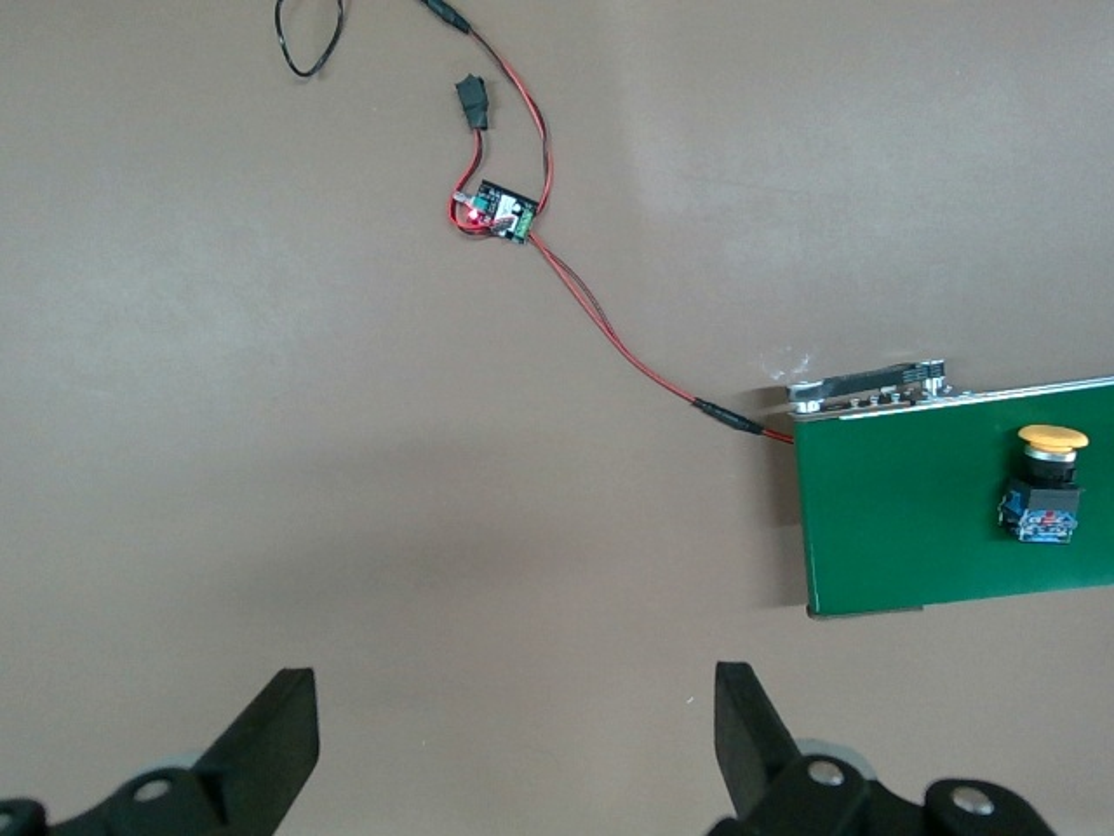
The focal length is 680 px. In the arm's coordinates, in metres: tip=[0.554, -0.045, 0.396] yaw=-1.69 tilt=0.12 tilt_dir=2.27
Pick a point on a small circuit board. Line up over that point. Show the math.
Small circuit board: pixel (500, 209)
Spot straight below the gripper: (591, 413)
Gap right in the picture ≈ -0.069 m
Gap up in the picture ≈ 0.165 m
Picture right, in the arm's axes = (cos(yaw), sin(yaw)) = (cos(-1.69), sin(-1.69)) = (-0.119, -0.993)
Picture up, in the arm's axes = (-sin(yaw), cos(yaw)) = (0.993, -0.119)
Move = gap right × picture right + gap up × picture up = -0.069 × (-0.119, -0.993) + 0.165 × (0.993, -0.119) = (0.172, 0.049) m
Goal = tip + move = (0.554, -0.045) + (0.172, 0.049) = (0.726, 0.004) m
Length of the move = √(0.172² + 0.049²) = 0.179 m
Lined up to begin with (within 0.02 m)? 0.179 ≥ 0.02, so no
